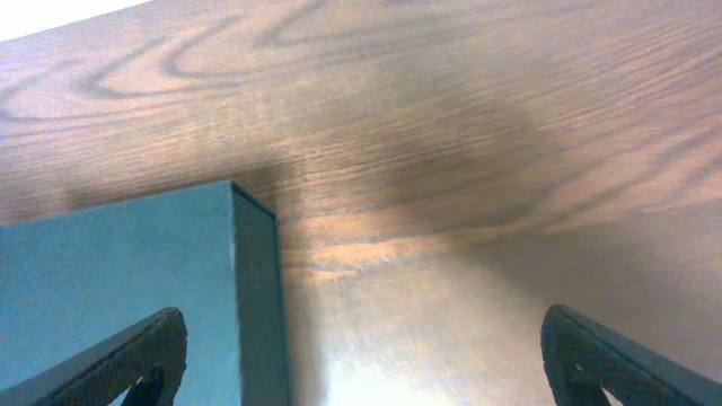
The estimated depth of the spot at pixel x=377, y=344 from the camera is 26 centimeters.
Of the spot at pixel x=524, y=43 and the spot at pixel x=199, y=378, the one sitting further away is the spot at pixel x=524, y=43.
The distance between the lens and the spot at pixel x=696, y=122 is 28 centimeters.
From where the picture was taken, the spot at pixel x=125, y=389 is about 7 centimeters away.
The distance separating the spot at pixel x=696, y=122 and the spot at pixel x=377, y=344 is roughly 29 centimeters.
